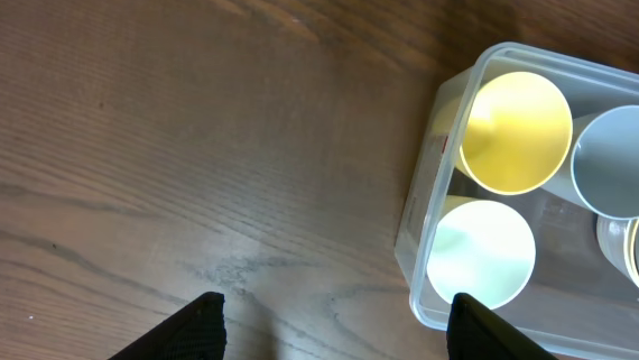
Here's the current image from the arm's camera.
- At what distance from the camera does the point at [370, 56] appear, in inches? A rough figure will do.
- 12 inches.
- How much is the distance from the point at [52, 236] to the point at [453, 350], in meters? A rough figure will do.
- 0.35 meters.
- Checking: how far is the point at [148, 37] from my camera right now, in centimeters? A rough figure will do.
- 30 centimeters.
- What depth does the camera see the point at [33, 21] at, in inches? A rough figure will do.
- 11 inches.
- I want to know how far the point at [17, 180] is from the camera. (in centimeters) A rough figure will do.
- 31 centimeters.
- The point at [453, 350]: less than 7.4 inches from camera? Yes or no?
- Yes.
